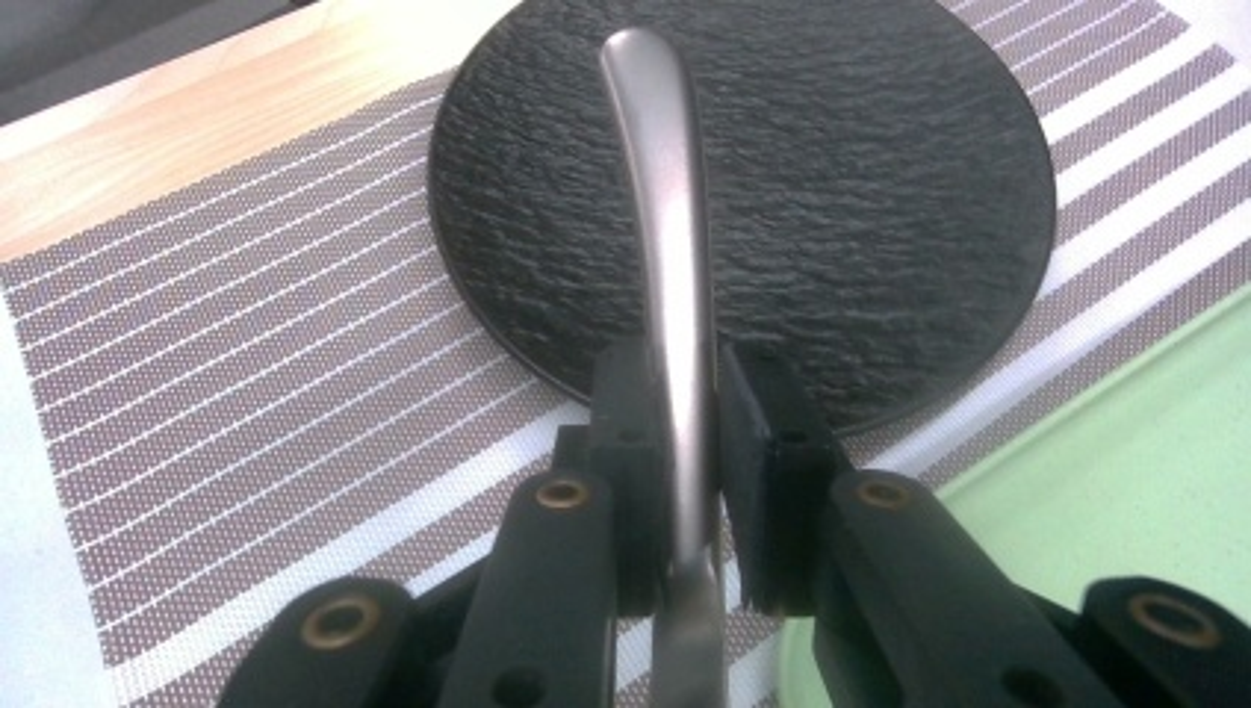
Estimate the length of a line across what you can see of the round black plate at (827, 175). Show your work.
Actual span: about 20.0 cm
Edge pixels: (432, 216), (1054, 216)
Span in pixels = 1054 - 432 = 622 px
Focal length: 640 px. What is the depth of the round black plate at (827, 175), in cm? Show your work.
Distance = focal length * actual span / span in pixels = 640 * 20.0 / 622 = 20.6 cm
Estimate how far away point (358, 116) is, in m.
0.25
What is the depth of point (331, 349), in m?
0.21
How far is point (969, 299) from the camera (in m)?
0.20
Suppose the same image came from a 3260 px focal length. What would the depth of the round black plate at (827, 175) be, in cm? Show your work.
Distance = focal length * actual span / span in pixels = 3260 * 20.0 / 622 = 104.8 cm
